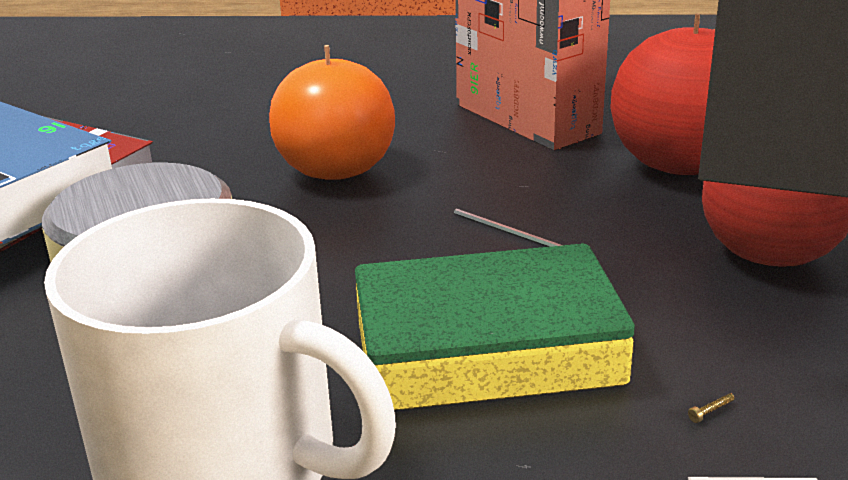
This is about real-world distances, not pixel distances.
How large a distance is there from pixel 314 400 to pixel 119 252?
87 mm

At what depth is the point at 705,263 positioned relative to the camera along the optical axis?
18.30 inches

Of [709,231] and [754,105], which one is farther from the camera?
[709,231]

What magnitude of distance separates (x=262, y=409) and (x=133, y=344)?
0.046m

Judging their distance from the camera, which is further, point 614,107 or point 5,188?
point 614,107

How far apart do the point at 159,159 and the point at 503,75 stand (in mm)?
207

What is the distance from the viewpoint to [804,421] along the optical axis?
36.6 centimetres

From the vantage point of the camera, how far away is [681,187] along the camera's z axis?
53.4 centimetres

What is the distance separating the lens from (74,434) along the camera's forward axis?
1.219 ft

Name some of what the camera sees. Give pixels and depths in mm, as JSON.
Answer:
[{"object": "bolt", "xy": [699, 412], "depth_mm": 364}, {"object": "sponge", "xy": [493, 325], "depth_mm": 376}]

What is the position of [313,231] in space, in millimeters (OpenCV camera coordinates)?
(-55, -4, 503)

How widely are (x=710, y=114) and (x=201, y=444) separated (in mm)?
200

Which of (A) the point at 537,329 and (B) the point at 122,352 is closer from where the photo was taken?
(B) the point at 122,352

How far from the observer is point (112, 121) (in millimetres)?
638

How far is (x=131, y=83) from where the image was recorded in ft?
2.291

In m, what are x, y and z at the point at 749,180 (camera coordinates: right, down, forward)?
(0.113, -0.021, 0.351)

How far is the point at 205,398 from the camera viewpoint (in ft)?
0.980

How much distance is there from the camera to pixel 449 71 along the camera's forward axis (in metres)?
0.700
